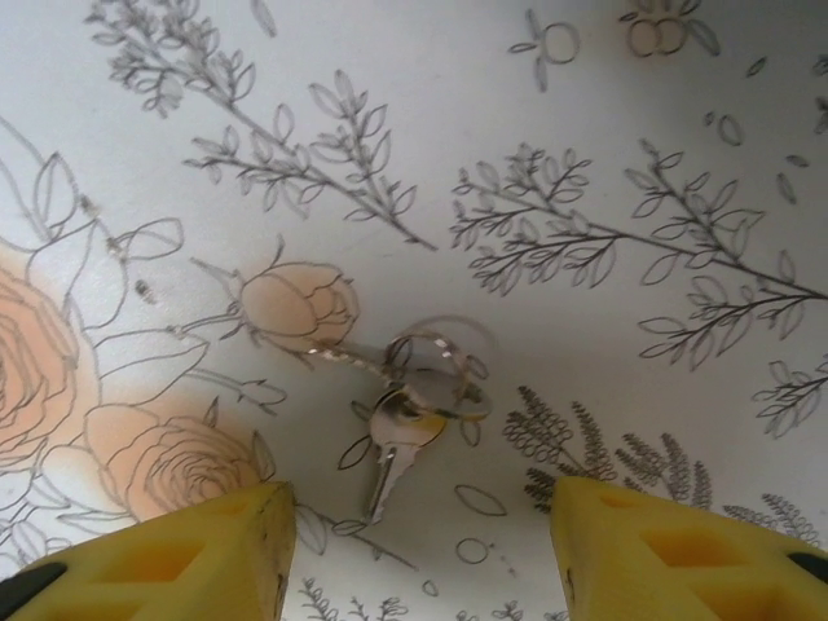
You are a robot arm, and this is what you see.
- how far up or down should you move the gripper, in its own frame, to line up on the key at pixel (395, 446)? Answer in a sentence.
- The up/down move of the end effector in its own frame that lines it up with the key at pixel (395, 446) is 0.011 metres up.
- How big is the sideways gap from the hand to the key at pixel (395, 446), and which way? Answer in a sentence.
- To be in line with the key at pixel (395, 446), the fingertips should slide 0.005 metres to the left.
- distance camera the key at pixel (395, 446)
Answer in a sentence.
- As far as I can tell, the key at pixel (395, 446) is 0.091 metres from the camera.
